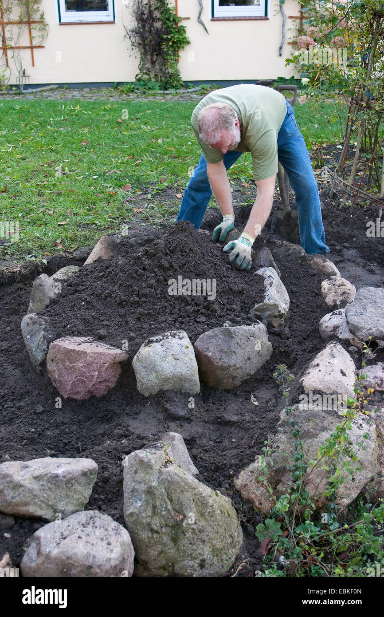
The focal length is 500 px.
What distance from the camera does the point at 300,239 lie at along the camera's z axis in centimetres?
464

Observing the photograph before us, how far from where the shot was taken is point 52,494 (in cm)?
199

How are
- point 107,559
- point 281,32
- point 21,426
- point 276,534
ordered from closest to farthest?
point 107,559
point 276,534
point 21,426
point 281,32

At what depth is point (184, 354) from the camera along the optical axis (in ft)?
8.77

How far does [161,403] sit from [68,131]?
6.19 meters

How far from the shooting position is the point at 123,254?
12.0 ft

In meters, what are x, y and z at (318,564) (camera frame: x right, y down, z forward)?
(0.51, 1.04, 2.02)

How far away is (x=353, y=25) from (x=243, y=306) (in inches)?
125

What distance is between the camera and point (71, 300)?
332cm

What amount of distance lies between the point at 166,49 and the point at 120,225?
7808 millimetres

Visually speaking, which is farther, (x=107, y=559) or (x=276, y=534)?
(x=276, y=534)

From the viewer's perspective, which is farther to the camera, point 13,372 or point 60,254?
point 60,254

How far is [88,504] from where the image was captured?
2.07m

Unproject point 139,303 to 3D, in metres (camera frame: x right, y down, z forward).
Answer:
(-0.33, -0.03, 3.11)

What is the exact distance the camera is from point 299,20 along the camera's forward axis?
10.5m

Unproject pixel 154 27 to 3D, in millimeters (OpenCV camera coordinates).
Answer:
(-819, -6061, 10766)

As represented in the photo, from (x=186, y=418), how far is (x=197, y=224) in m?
2.27

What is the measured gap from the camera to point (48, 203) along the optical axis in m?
5.13

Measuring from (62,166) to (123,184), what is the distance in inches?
41.8

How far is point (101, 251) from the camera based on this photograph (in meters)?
3.79

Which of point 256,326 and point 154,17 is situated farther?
point 154,17

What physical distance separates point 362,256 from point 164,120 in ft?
16.2

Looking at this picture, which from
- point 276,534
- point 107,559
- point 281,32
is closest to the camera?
point 107,559
